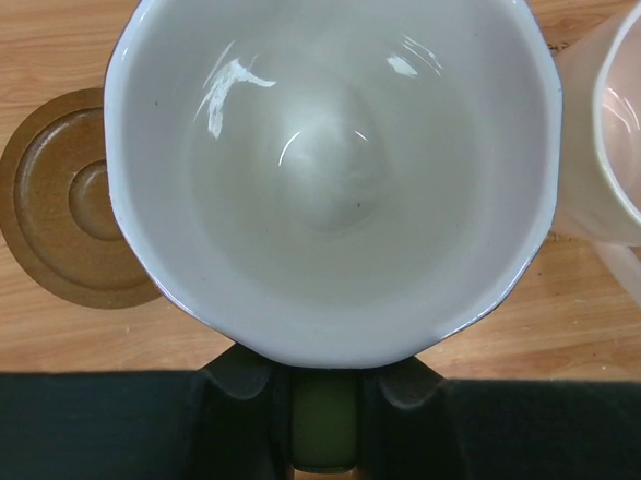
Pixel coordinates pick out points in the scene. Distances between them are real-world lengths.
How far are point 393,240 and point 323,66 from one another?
0.048 meters

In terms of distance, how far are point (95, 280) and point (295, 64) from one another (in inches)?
6.56

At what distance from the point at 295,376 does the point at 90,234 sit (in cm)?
18.2

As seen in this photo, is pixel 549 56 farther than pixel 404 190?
No

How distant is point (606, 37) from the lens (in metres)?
0.126

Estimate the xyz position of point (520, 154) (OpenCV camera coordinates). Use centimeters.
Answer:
(4.2, -1.8, 8.9)

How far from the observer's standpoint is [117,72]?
8.2 cm

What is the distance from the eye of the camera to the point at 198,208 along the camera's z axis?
0.320ft

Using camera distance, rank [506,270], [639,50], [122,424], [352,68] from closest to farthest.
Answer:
[122,424] < [506,270] < [352,68] < [639,50]

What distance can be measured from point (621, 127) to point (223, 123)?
0.689 ft

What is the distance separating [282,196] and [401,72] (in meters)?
0.043

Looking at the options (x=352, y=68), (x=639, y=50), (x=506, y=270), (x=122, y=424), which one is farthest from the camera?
(x=639, y=50)

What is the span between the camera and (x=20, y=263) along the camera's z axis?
215mm

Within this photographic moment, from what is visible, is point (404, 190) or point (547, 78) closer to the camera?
point (547, 78)

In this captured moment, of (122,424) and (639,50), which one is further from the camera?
(639,50)

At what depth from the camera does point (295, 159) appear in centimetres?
11.6

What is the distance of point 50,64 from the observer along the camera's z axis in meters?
0.220

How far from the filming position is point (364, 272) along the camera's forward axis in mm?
98

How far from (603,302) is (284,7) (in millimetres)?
224

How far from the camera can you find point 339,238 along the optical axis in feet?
0.365

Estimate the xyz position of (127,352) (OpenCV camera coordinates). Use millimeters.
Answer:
(-104, 61, 228)

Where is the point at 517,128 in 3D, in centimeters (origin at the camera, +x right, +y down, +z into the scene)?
(4.2, -2.4, 9.0)

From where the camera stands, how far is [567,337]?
226mm
